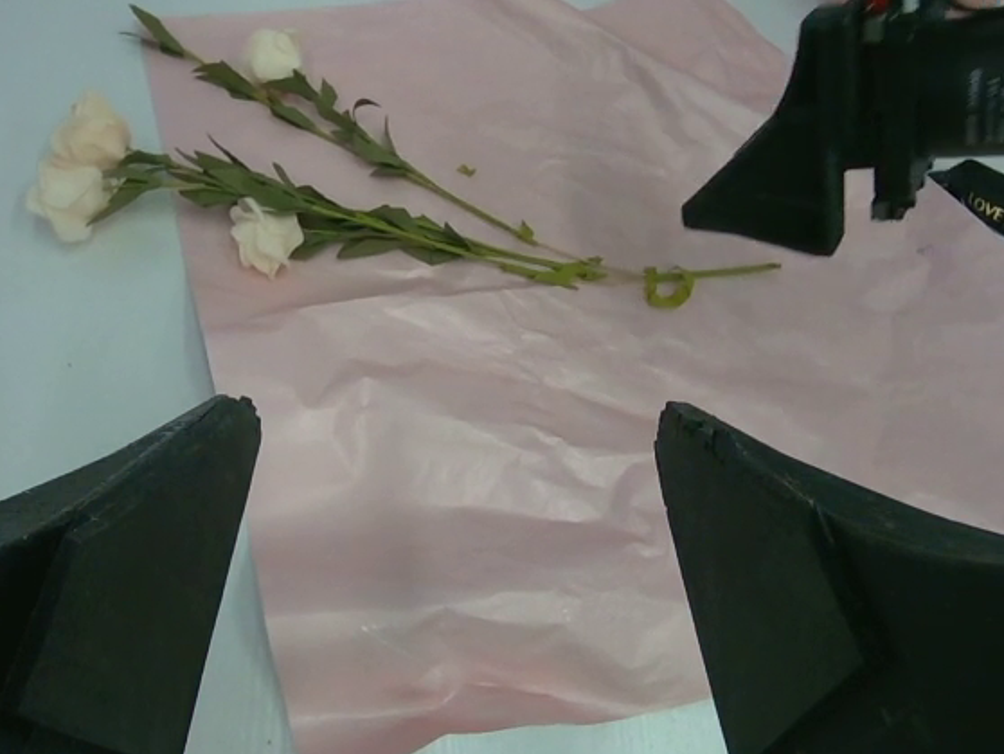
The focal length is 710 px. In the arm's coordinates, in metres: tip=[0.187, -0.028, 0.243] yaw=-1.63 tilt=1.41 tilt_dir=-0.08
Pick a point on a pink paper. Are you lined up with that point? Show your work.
Pink paper: pixel (461, 544)
Where the gripper would land, going straight down: (373, 600)
Offset right in the picture ≈ 0.043 m
Offset up in the picture ≈ 0.029 m
Picture right, in the arm's axes = (cos(yaw), sin(yaw)) = (cos(-1.63), sin(-1.63)) = (-0.059, -0.998)
Picture up, in the arm's axes = (-sin(yaw), cos(yaw)) = (0.998, -0.059)
Move = offset right · picture right + offset up · picture up = 0.043 · (-0.059, -0.998) + 0.029 · (0.998, -0.059) = (0.026, -0.045) m
New position = tip + move = (0.187, -0.028) + (0.026, -0.045) = (0.213, -0.073) m
Distance to move = √(0.026² + (-0.045)²) = 0.052 m
Lined up (within 0.02 m)? 0.052 ≥ 0.02, so no
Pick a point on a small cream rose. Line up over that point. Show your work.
Small cream rose: pixel (94, 137)
Where the gripper would land, going straight down: (373, 600)
Offset right in the picture ≈ -0.178 m
Offset up in the picture ≈ 0.240 m
Picture right, in the arm's axes = (cos(yaw), sin(yaw)) = (cos(-1.63), sin(-1.63)) = (-0.059, -0.998)
Picture up, in the arm's axes = (-sin(yaw), cos(yaw)) = (0.998, -0.059)
Move = offset right · picture right + offset up · picture up = -0.178 · (-0.059, -0.998) + 0.240 · (0.998, -0.059) = (0.250, 0.163) m
New position = tip + move = (0.187, -0.028) + (0.250, 0.163) = (0.437, 0.135) m
Distance to move = √(0.250² + 0.163²) = 0.298 m
Lined up before moving (within 0.02 m)? 0.298 ≥ 0.02, so no
